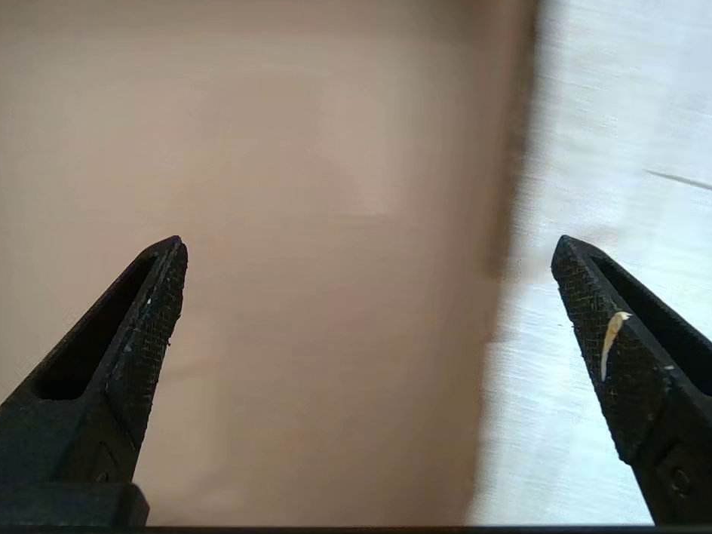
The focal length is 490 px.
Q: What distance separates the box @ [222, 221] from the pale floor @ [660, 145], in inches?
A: 8.6 in
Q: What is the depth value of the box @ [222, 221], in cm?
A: 25.4 cm
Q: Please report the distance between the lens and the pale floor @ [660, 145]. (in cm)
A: 23.4 cm
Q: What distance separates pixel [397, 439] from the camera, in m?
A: 0.255 m
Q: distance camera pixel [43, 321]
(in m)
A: 0.270 m
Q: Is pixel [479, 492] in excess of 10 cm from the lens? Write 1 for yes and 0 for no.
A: 1
